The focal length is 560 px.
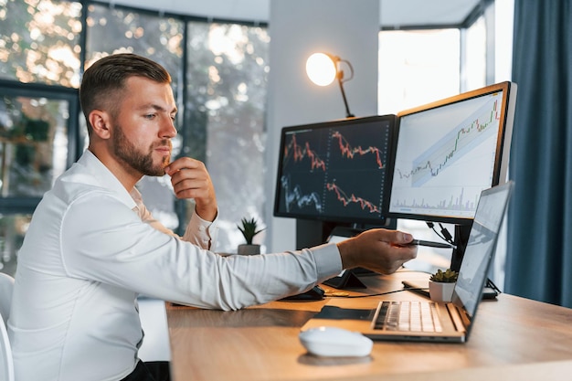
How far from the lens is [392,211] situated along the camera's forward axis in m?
1.68

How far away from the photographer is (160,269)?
107 centimetres

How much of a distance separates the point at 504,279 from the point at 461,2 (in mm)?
2257

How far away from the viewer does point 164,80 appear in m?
1.48

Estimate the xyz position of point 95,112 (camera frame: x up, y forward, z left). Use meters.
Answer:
(0.20, 1.43, 0.48)

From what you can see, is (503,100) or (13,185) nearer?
(503,100)

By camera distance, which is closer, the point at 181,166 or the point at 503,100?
the point at 503,100

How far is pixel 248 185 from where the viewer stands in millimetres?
5062

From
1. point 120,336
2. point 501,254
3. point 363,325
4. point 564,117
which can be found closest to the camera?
point 363,325

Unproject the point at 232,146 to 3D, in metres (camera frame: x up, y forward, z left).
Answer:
(0.39, 5.04, 0.48)

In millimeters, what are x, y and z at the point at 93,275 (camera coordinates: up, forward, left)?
(-170, 1131, 385)

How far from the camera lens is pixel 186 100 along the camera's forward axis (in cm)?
497

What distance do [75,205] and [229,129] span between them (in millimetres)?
3970

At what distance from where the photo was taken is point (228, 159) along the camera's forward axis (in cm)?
503

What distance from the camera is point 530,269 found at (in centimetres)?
307

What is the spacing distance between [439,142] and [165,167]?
29.1 inches

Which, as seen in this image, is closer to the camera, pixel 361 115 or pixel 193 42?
pixel 361 115

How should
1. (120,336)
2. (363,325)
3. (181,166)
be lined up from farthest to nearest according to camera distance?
1. (181,166)
2. (120,336)
3. (363,325)

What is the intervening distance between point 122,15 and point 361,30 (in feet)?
7.26

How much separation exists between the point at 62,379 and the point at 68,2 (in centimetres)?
414

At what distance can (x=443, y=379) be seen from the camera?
0.76m

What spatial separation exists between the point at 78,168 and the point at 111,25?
3.80 m

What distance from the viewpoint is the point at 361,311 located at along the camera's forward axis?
117 centimetres
